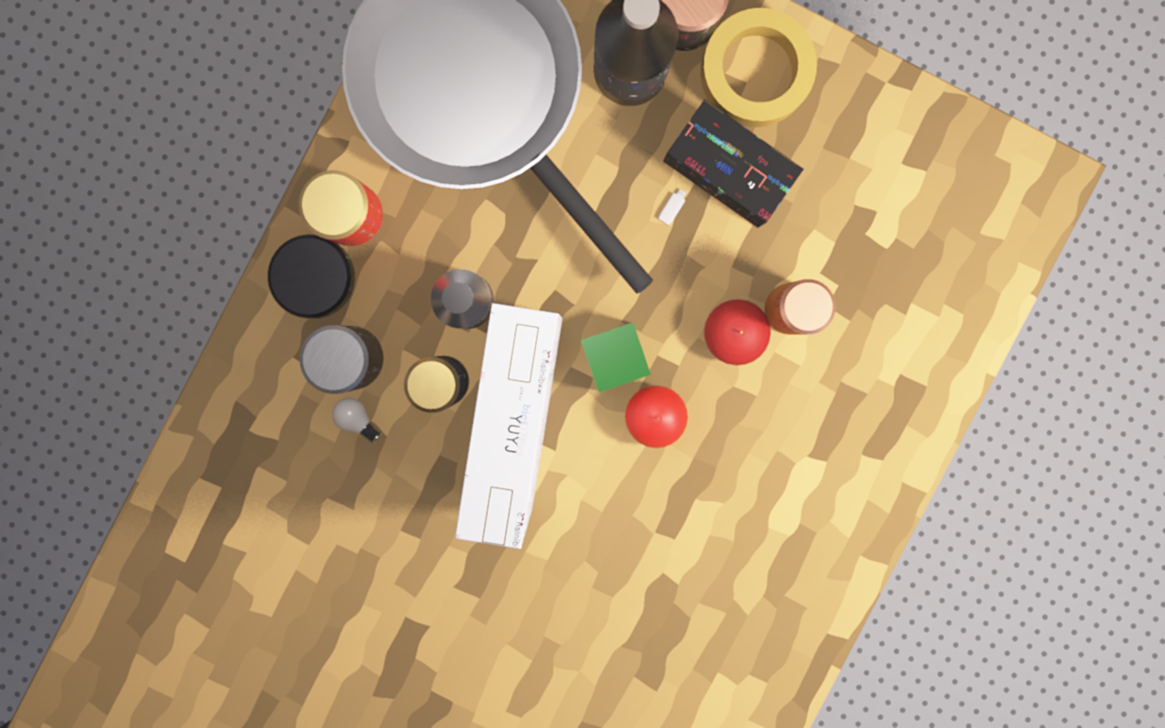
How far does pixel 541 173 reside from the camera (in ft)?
5.089

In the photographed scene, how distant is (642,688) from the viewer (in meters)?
1.605

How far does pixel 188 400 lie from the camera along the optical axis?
160.0 centimetres

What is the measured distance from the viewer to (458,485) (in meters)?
1.602

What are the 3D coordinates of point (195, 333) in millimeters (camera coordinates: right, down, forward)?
(-592, -47, 2365)

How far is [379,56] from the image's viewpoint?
1.590m

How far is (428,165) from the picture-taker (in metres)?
1.579

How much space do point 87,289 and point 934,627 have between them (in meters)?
1.395

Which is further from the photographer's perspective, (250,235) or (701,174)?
(250,235)

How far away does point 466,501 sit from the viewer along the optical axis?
130.1 centimetres

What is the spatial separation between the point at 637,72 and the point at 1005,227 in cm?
44.9

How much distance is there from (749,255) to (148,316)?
3.723ft

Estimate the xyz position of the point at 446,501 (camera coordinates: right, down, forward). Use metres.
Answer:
(-0.141, 0.143, 1.602)

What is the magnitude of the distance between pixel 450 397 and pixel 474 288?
0.363 ft

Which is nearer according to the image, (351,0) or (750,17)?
(750,17)

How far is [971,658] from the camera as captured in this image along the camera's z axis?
237.4 centimetres
